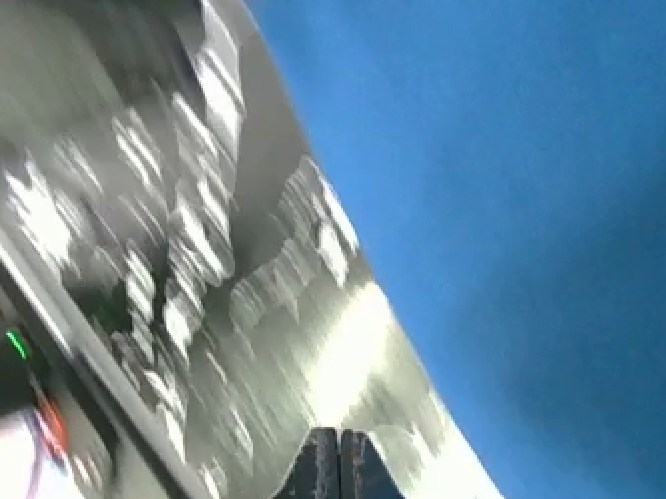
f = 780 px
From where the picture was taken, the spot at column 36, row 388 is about 48.8 cm away.
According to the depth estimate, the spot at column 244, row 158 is 27.1 cm from the camera.
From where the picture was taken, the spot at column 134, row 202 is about 34.7 cm away.
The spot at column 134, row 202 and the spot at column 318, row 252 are 12.6 cm apart.
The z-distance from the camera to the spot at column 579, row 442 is 18.7 cm.
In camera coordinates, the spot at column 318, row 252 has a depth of 25.4 cm.
